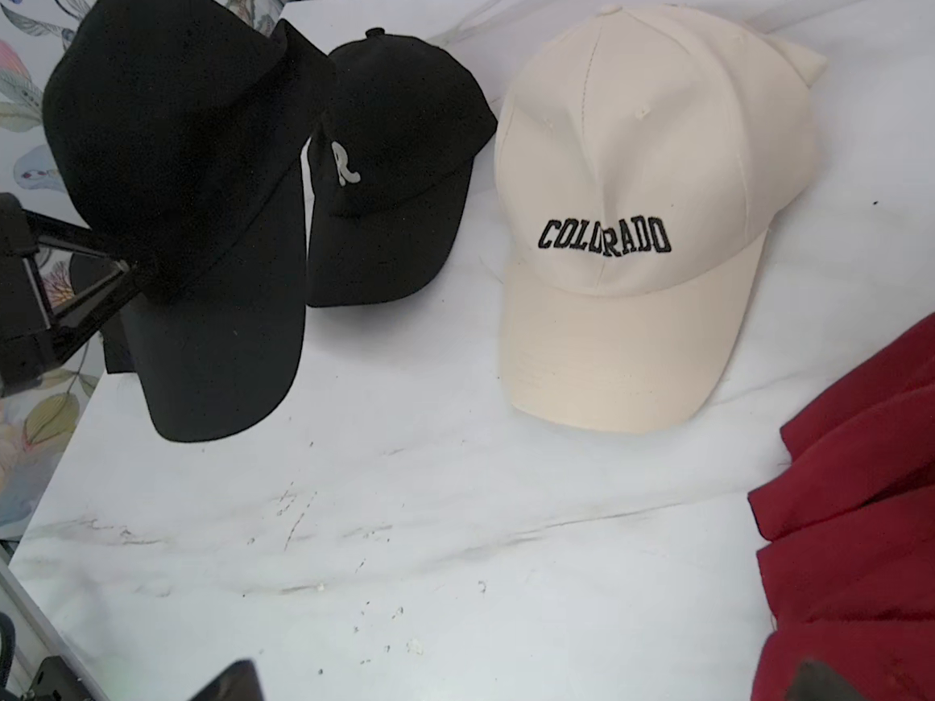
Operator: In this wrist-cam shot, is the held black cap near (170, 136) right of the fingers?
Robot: no
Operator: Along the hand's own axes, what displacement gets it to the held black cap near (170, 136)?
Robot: 16.9 centimeters to the left, 7.3 centimeters up, 21.4 centimeters forward
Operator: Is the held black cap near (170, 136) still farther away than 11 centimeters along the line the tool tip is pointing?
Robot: yes
